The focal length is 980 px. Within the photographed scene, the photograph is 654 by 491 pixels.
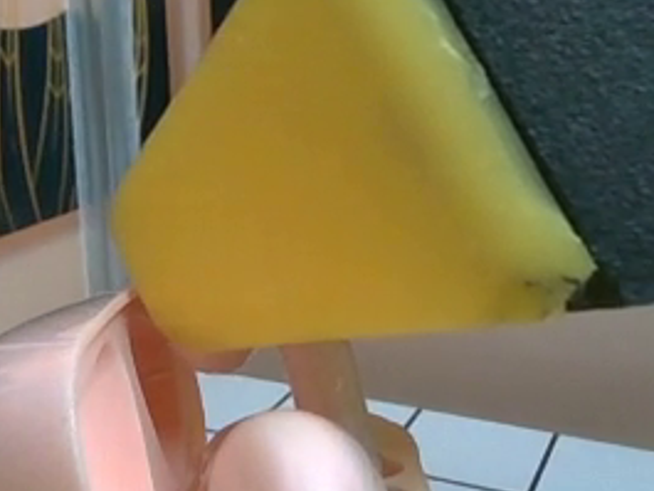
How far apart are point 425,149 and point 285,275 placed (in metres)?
0.016

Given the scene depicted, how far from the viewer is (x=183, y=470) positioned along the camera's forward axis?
0.079 m

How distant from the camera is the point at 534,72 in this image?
62 millimetres

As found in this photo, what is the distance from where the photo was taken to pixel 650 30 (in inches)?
2.43

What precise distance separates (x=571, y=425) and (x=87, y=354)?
730 mm

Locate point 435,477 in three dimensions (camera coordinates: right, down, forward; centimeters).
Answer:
(7.0, 14.9, 63.3)

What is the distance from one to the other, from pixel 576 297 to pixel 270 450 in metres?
0.023

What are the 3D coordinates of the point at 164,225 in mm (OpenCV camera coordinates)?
(-13, -2, 79)

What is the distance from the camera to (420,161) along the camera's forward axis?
6.5 centimetres

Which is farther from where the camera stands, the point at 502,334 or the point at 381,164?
the point at 502,334

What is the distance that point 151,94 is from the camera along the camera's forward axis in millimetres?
846

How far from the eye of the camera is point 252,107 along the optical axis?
70 millimetres

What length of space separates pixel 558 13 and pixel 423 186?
1.4 cm

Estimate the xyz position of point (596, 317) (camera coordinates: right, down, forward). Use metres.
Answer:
(0.199, 0.053, 0.731)

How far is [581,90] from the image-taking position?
0.062m

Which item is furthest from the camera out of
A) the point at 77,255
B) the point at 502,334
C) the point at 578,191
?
the point at 77,255

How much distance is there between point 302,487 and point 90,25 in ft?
2.655

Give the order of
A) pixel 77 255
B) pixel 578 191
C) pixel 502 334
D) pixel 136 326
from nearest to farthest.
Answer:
pixel 578 191 < pixel 136 326 < pixel 502 334 < pixel 77 255

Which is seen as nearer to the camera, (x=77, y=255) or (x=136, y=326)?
(x=136, y=326)

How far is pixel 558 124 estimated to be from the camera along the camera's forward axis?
0.205 feet

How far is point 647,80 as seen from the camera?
0.062 m
